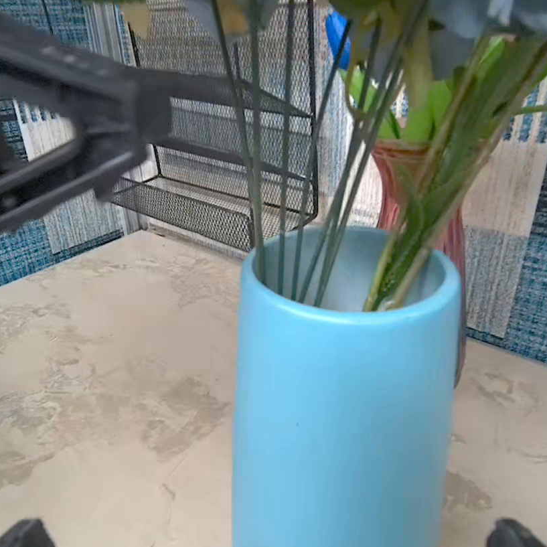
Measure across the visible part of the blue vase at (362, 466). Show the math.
Physical size ≈ 7.4 cm
Edge pixels: (233, 460), (444, 470)
Apparent size = √((444 − 233)² + (470 − 460)²) = 211 px
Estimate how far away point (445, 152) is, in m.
0.158
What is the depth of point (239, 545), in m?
0.190
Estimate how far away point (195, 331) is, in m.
0.518
